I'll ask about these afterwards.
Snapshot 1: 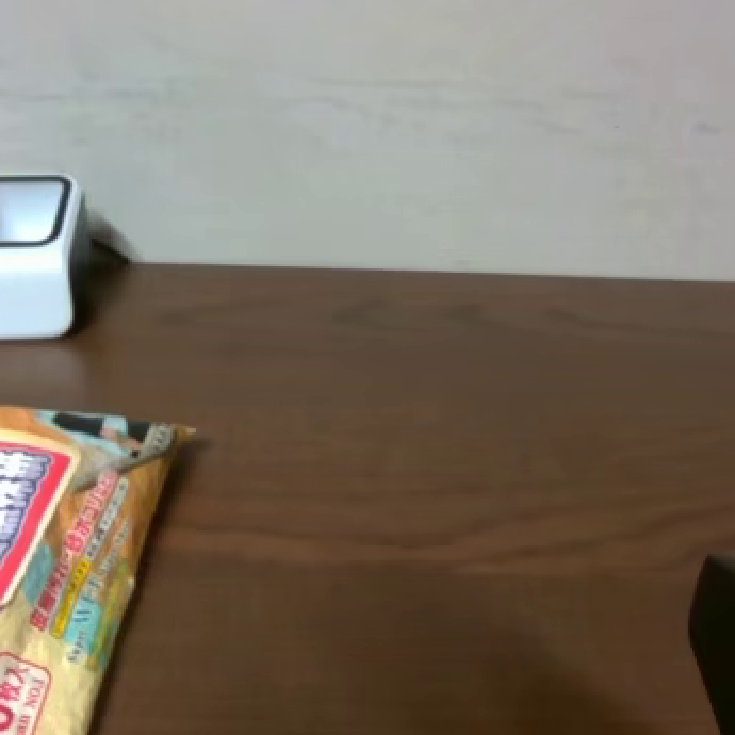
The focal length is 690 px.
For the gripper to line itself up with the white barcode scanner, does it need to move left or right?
left
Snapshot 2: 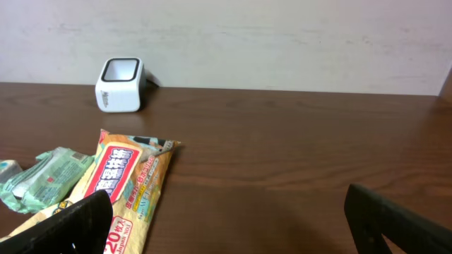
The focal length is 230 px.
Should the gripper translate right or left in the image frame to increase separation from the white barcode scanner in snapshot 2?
right
